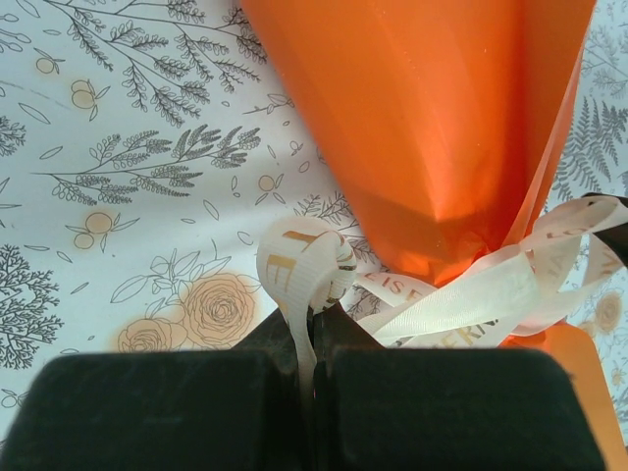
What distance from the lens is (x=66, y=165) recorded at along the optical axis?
0.603 feet

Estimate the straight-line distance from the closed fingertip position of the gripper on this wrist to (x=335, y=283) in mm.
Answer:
46

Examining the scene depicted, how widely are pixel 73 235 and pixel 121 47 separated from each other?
96 mm

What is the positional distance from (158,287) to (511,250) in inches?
7.19

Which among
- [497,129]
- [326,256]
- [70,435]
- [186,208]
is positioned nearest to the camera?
[70,435]

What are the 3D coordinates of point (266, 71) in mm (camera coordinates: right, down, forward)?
(-25, -95, 219)

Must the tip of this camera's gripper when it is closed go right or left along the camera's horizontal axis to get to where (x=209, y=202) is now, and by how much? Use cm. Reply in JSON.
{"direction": "left", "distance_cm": 5.7}

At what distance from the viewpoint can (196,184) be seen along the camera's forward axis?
20.8 cm

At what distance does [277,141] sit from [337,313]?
0.474ft

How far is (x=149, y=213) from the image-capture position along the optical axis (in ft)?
0.655

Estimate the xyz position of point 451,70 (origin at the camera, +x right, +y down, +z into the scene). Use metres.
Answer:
(0.062, -0.073, 0.167)

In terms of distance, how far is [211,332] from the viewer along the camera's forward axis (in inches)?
8.50

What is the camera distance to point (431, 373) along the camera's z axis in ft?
0.106

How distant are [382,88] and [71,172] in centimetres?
15.2

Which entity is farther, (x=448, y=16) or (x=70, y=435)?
(x=448, y=16)

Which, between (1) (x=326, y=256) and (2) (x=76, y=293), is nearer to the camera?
(1) (x=326, y=256)

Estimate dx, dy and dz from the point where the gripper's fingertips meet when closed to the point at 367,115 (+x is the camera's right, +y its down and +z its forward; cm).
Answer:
(2.5, -7.4, 2.7)

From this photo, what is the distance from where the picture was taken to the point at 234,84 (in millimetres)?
213

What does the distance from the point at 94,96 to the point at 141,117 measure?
2.3 centimetres

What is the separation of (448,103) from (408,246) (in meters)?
0.081

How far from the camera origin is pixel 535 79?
0.603ft

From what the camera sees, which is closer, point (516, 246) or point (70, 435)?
point (70, 435)

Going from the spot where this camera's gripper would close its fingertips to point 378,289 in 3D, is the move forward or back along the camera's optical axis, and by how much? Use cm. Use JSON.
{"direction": "forward", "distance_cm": 6.7}

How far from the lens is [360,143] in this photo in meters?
0.189

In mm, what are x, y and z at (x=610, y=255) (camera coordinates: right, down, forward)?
(151, 10, 192)

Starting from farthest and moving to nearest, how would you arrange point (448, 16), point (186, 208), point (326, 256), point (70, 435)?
point (186, 208) → point (448, 16) → point (326, 256) → point (70, 435)

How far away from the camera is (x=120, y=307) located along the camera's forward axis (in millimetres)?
197
